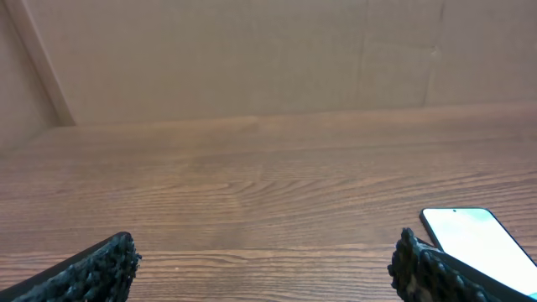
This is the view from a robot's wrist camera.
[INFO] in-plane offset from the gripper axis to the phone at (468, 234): Right 8.2 inches, down 5.1 inches.
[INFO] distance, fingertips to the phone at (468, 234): 11.3 inches.
